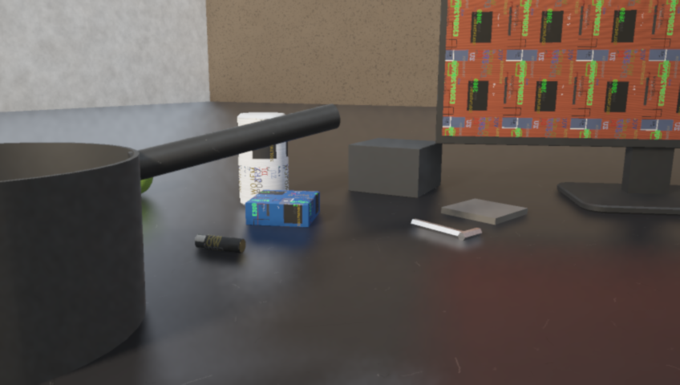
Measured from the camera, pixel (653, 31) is 71.8 centimetres away.
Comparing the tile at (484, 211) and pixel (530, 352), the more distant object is the tile at (484, 211).
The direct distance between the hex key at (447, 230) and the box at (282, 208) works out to 18.6 centimetres.
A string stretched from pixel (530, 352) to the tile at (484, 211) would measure 34.6 centimetres.
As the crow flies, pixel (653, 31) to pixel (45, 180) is 74.7 centimetres.
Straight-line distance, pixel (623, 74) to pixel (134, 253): 67.3 centimetres.
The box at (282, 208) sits 61.9 centimetres from the camera.
